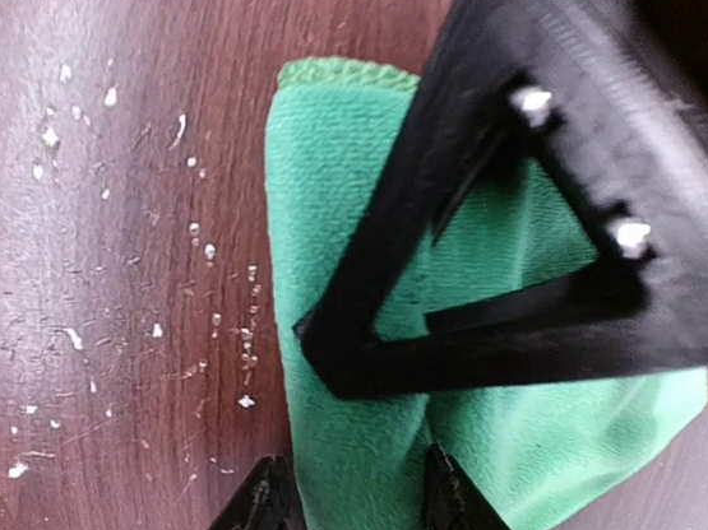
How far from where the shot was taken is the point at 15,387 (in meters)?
0.083

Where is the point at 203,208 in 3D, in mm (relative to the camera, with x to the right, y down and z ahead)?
(-34, -13, 94)

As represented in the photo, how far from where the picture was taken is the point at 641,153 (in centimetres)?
4.3

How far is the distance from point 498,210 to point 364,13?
0.203ft

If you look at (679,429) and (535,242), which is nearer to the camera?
(535,242)

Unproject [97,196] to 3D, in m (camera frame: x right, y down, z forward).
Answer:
(-0.058, -0.015, 0.085)

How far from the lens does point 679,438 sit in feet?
0.680

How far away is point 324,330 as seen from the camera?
8.2cm

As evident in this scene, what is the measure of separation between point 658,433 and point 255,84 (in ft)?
0.682

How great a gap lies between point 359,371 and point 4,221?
0.087 metres

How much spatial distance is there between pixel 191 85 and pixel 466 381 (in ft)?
0.279

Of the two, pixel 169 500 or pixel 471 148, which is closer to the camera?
pixel 471 148

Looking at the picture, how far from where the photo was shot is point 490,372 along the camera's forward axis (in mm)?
68

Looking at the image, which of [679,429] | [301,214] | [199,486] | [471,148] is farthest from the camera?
[679,429]

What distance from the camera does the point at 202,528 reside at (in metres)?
0.106

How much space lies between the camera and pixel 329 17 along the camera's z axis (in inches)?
3.80

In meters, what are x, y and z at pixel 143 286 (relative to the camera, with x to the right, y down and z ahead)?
(-0.048, 0.005, 0.092)

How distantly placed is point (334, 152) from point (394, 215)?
2.0 cm

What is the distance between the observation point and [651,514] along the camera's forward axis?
0.218 meters

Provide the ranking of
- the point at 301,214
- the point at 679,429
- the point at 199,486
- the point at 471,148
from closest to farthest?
the point at 471,148 < the point at 301,214 < the point at 199,486 < the point at 679,429

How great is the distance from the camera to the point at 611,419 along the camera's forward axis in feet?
0.452
